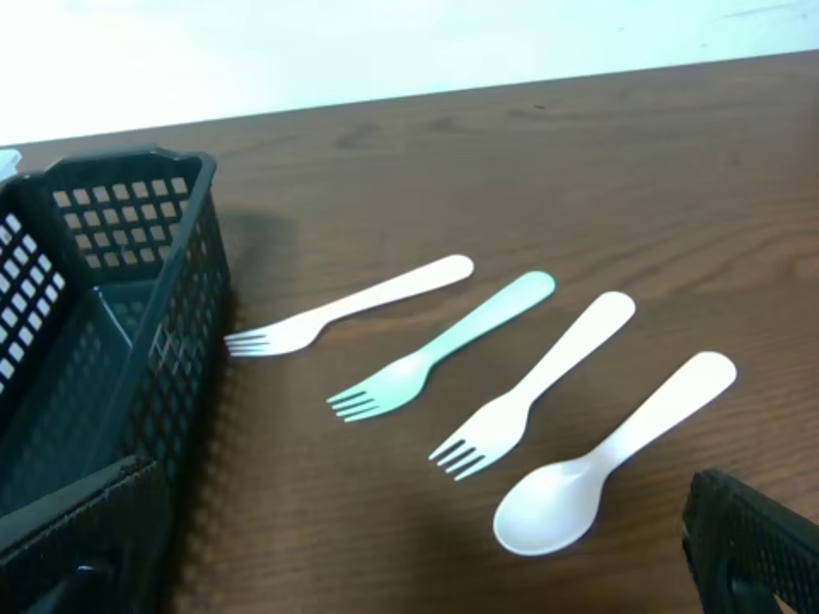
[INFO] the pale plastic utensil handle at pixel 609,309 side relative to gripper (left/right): right
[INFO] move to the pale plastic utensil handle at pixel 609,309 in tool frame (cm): right by 10.9; down by 6.7; forward by 22.5
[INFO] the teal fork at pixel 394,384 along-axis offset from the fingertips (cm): 18.0
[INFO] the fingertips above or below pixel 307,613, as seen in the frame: above
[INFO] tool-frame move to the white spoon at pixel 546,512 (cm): right by 5.3; down by 10.8; forward by 10.7
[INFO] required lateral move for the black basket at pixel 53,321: left
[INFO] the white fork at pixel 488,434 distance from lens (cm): 26.9
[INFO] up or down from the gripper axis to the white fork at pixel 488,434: down
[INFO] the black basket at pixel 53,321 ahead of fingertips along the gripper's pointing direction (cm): 22.8
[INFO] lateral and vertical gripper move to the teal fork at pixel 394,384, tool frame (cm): left by 1.5; down by 9.1
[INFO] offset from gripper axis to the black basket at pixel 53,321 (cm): left by 22.7; down by 7.8
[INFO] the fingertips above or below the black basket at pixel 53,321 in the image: below
